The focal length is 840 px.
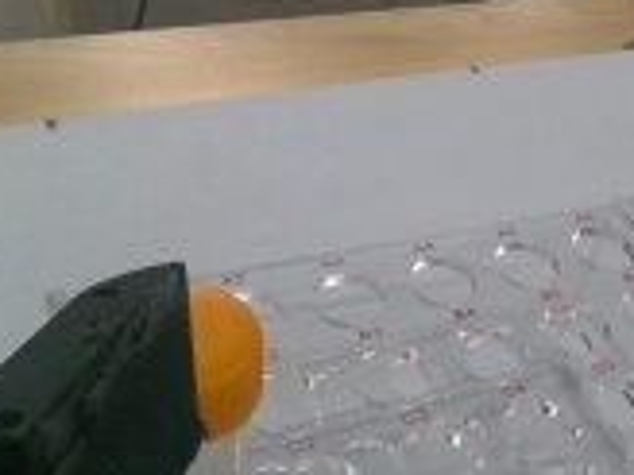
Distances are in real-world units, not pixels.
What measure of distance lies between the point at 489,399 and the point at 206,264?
0.15 m

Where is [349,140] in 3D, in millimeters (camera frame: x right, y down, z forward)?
(15, -41, 367)

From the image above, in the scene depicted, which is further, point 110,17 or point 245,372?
point 110,17

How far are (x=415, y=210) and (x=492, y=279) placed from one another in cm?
13.3

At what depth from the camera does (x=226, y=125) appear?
0.37m

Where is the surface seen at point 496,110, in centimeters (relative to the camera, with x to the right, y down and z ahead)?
(8.6, -6.0, 39.7)

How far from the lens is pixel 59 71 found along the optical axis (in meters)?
0.43

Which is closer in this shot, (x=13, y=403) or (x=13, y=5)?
(x=13, y=403)

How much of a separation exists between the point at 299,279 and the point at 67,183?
162 millimetres

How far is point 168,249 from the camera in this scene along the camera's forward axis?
1.010 ft

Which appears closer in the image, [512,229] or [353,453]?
[353,453]

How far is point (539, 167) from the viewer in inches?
14.35

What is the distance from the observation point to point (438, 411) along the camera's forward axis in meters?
0.17

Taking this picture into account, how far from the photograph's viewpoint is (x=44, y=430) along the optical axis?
0.07m

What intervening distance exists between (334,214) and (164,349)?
0.25 metres

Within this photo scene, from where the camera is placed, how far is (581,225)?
0.22 metres

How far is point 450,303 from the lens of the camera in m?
0.20

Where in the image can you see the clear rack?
[473, 419]
